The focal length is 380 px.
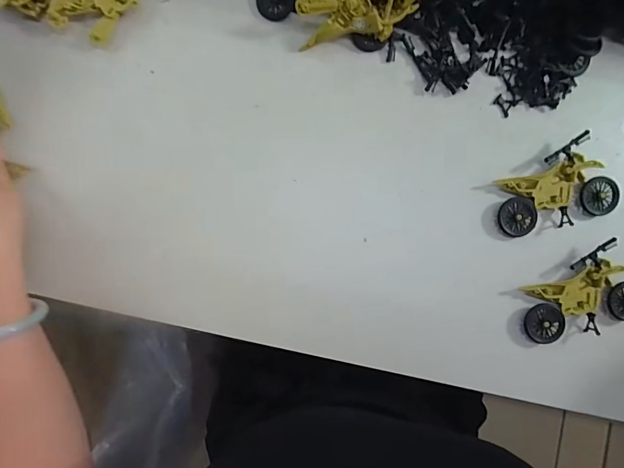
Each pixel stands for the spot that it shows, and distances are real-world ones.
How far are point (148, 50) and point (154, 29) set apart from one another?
0.068 ft

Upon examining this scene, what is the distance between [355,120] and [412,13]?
114 mm

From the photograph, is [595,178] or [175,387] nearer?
[595,178]

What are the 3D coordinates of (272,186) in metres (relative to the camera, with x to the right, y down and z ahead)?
(-0.040, -0.050, 0.406)

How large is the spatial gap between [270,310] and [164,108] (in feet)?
0.74

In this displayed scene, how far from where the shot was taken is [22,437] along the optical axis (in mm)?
312

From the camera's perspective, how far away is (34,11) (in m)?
0.38

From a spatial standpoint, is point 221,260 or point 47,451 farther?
point 221,260

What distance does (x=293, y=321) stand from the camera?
0.40m

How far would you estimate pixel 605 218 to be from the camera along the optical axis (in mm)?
357

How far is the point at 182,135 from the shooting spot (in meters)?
0.39

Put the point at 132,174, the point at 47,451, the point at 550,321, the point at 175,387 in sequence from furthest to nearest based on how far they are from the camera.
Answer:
the point at 175,387
the point at 132,174
the point at 550,321
the point at 47,451

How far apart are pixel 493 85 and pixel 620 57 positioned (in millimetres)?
130

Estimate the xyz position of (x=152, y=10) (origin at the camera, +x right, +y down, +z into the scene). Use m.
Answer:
(-0.151, -0.213, 0.380)

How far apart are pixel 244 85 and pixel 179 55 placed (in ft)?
0.22

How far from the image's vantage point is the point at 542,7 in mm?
356

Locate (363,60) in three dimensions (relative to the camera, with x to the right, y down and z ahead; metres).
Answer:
(0.051, -0.172, 0.377)

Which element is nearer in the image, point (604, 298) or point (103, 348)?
point (604, 298)

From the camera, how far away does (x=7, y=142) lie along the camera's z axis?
14.77 inches

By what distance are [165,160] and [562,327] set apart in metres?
0.42

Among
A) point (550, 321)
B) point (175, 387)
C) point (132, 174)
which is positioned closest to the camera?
point (550, 321)

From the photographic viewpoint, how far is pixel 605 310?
0.35 meters

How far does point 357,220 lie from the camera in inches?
15.30
